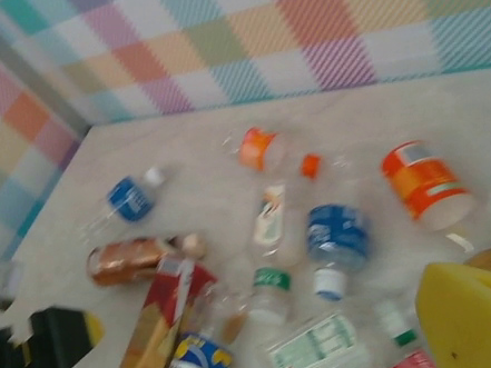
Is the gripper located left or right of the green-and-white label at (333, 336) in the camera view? Left
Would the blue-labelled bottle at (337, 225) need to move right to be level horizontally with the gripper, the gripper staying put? No
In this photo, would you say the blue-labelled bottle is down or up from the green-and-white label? Up
